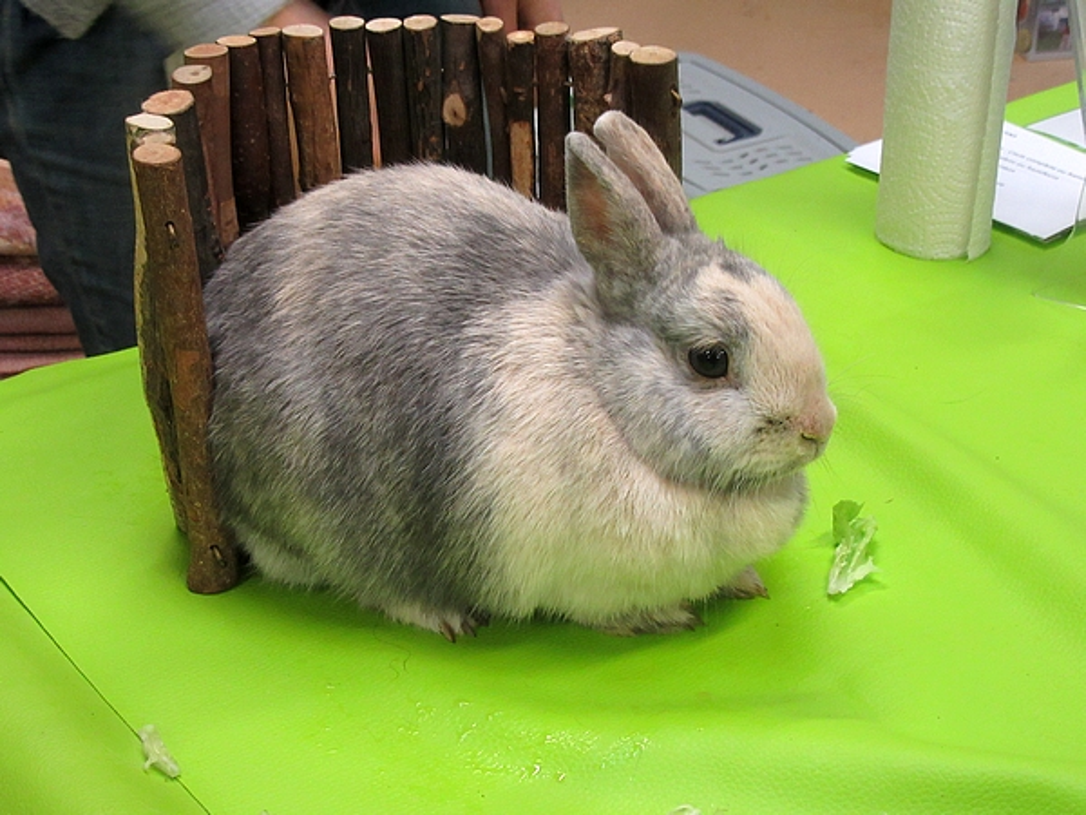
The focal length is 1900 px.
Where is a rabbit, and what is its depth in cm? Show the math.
Pixel: (509, 395)
Edges: (216, 373), (835, 417)
Size in pixels = sqrt((835 - 216)^2 + (417 - 373)^2) = 621 px
True size: about 26.0 cm
Depth = focal length * true size / size in pixels = 1900 * 26.0 / 621 = 79.5 cm
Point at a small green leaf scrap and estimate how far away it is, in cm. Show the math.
Pixel: (849, 547)
Edges: (844, 593), (855, 502)
Size in pixels = sqrt((855 - 844)^2 + (593 - 502)^2) = 92 px
True size: about 4.2 cm
Depth = focal length * true size / size in pixels = 1900 * 4.2 / 92 = 86.7 cm
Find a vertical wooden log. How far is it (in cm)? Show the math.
Pixel: (183, 355)
Edges: (158, 145), (216, 591)
Size in pixels = sqrt((216 - 158)^2 + (591 - 145)^2) = 450 px
True size: about 19.1 cm
Depth = focal length * true size / size in pixels = 1900 * 19.1 / 450 = 80.6 cm
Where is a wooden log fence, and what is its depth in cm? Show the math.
Pixel: (323, 134)
Edges: (138, 314), (616, 31)
Size in pixels = sqrt((616 - 138)^2 + (314 - 31)^2) = 555 px
True size: about 26.6 cm
Depth = focal length * true size / size in pixels = 1900 * 26.6 / 555 = 91.1 cm
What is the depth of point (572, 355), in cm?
79.0
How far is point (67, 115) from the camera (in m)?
1.012
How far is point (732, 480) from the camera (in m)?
0.778
